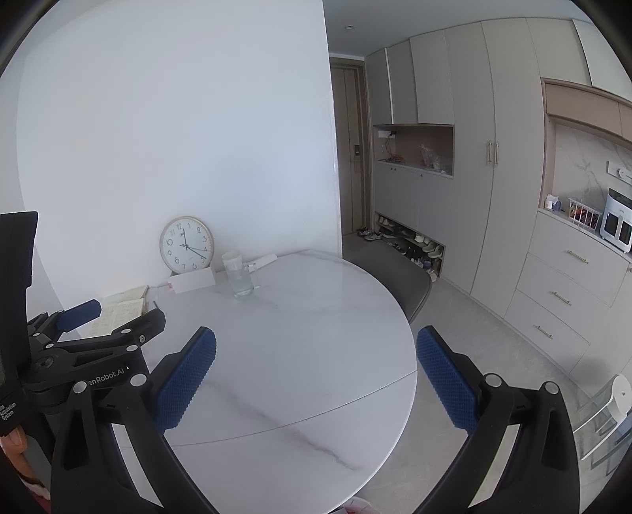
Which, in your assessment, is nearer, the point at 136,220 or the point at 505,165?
the point at 136,220

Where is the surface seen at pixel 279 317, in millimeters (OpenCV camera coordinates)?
(-115, 186, 783)

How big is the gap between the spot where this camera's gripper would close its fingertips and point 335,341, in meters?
0.577

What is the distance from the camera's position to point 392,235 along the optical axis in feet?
9.095

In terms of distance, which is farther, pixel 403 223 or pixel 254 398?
pixel 403 223

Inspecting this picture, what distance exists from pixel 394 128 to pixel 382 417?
8.934ft

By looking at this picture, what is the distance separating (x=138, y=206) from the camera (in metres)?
0.819

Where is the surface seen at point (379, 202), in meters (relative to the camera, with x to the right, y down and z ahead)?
(0.781, -0.703, 2.837)

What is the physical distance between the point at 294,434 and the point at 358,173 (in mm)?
2942

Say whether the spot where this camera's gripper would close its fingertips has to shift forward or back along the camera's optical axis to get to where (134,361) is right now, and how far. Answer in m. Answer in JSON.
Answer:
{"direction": "back", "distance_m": 0.029}

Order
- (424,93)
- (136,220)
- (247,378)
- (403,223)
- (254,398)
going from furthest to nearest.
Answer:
(403,223)
(424,93)
(136,220)
(247,378)
(254,398)

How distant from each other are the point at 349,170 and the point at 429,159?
3.471ft

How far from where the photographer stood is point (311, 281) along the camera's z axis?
96.2 cm

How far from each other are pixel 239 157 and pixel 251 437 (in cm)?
96.6

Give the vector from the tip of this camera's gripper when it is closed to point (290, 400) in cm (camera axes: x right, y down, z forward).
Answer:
(-5.9, 29.2, 37.7)

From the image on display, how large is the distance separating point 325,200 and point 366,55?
7.585 feet

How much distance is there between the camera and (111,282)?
2.874 ft

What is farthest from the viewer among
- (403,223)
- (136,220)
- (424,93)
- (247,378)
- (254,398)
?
(403,223)

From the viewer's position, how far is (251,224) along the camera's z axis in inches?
41.68

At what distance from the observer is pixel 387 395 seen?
0.491 m

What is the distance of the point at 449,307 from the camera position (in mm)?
1767

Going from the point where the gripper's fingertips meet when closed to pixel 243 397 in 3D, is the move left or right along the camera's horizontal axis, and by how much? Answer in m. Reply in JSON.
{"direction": "left", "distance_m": 0.175}

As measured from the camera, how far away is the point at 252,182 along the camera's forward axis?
3.215 feet

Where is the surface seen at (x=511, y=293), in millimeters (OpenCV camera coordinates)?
(1470, 248, 1373)

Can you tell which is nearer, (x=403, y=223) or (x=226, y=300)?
(x=226, y=300)

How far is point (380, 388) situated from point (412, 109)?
228.2cm

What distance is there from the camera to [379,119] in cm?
233.1
